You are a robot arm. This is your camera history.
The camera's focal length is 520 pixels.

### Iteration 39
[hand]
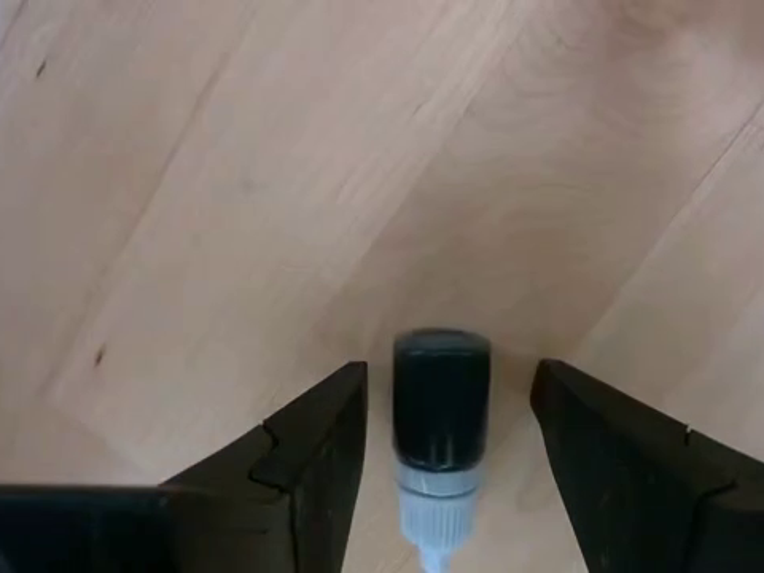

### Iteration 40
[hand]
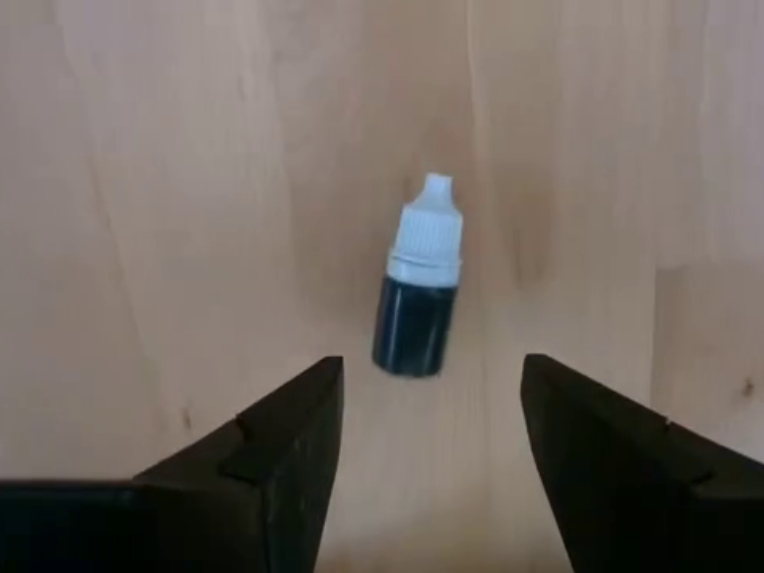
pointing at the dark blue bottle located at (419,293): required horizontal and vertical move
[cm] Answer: left 0.4 and up 1.5

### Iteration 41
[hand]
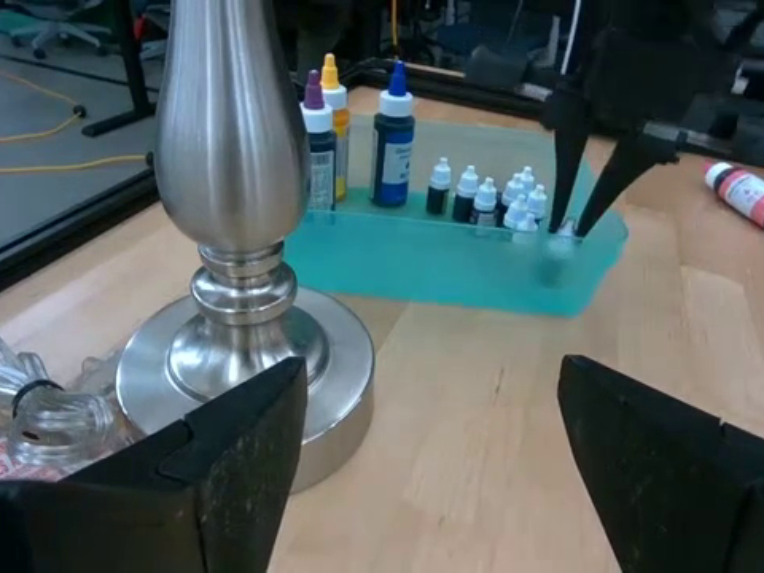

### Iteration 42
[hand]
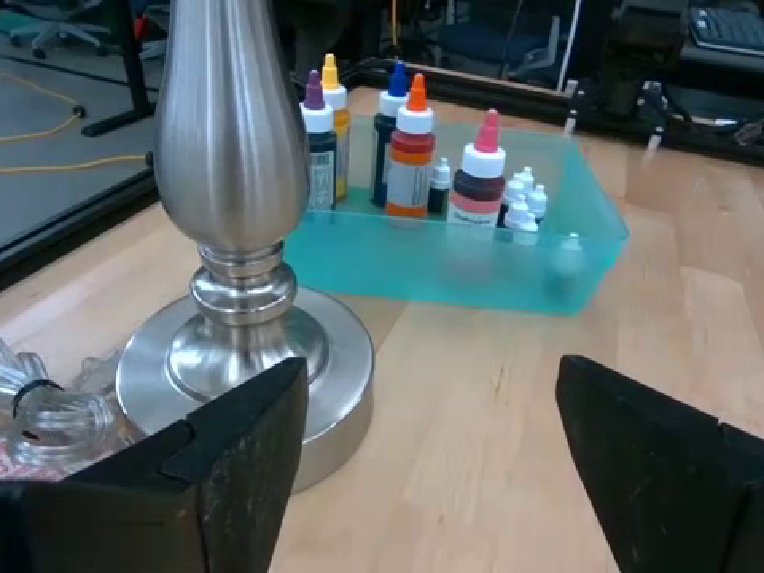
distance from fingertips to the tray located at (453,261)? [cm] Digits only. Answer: 23.2
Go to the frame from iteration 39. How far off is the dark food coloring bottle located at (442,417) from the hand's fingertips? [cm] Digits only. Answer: 1.7
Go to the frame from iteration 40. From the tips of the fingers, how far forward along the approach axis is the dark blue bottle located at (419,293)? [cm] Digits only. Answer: 1.5
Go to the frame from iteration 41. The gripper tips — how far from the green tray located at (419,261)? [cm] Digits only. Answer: 23.3
